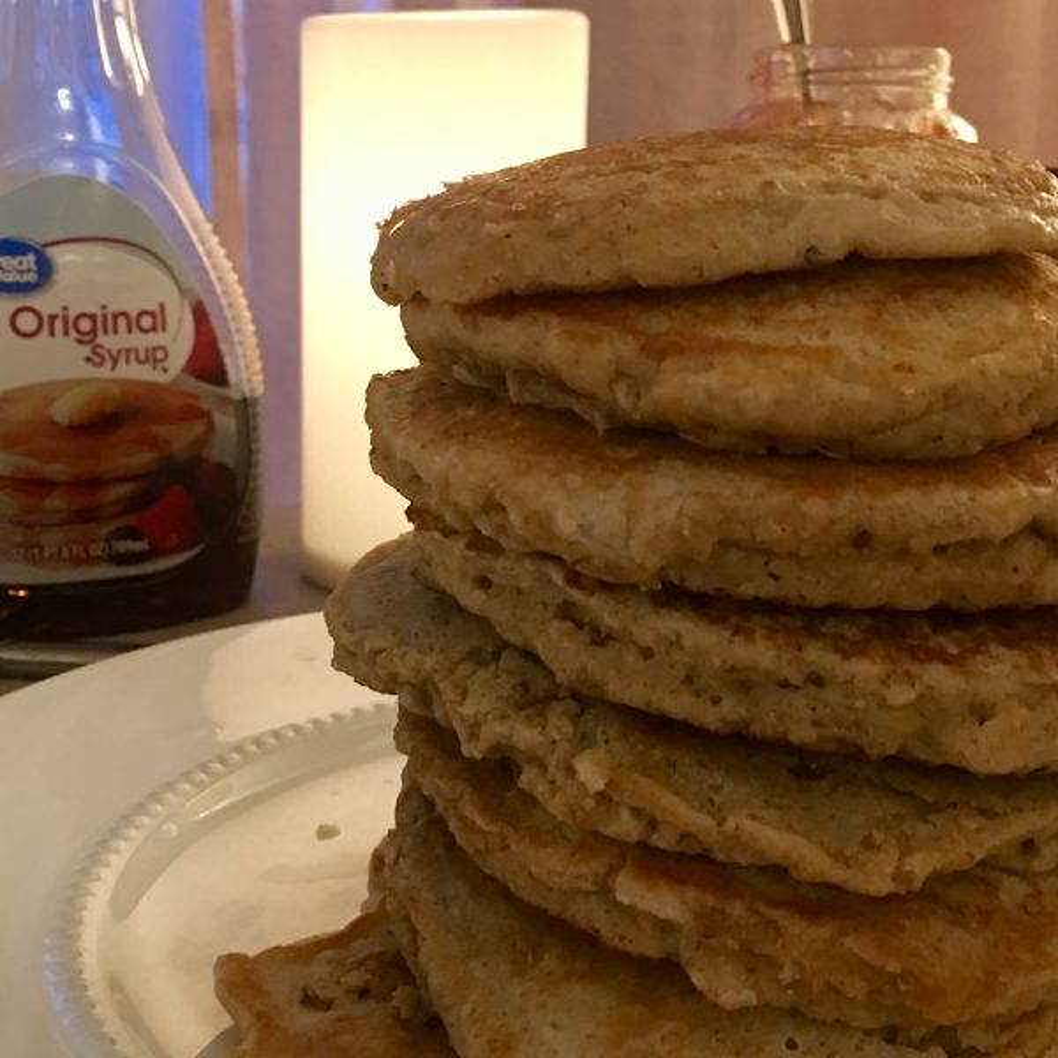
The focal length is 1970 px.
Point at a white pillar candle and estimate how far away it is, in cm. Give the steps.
Position in the image: (381, 164)
Opposite edges: (307, 572), (461, 11)
Size in the image = sqrt((461 - 307)^2 + (572 - 11)^2) = 582 px
Real size ≈ 16.4 cm
Depth = focal length * real size / size in the image = 1970 * 16.4 / 582 = 55.5 cm
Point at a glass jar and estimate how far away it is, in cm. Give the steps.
Position in the image: (854, 89)
Opposite edges: (750, 83), (949, 94)
Size in the image = sqrt((949 - 750)^2 + (94 - 83)^2) = 199 px
Real size ≈ 5.9 cm
Depth = focal length * real size / size in the image = 1970 * 5.9 / 199 = 58.4 cm
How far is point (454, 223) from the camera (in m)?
0.372
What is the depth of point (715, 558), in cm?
35.5
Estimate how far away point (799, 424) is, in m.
0.349
